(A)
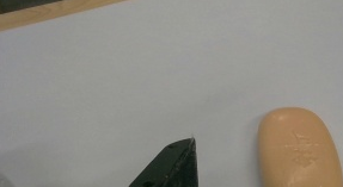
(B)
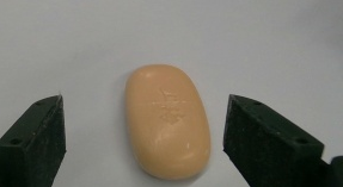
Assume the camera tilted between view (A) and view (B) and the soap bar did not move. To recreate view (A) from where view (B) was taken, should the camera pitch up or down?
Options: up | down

up

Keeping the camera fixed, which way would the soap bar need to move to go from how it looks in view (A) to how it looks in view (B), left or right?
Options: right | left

left

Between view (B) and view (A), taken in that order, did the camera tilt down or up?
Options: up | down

up

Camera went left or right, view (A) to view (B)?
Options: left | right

right

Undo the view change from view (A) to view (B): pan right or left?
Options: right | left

left

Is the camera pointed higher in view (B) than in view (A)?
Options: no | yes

no

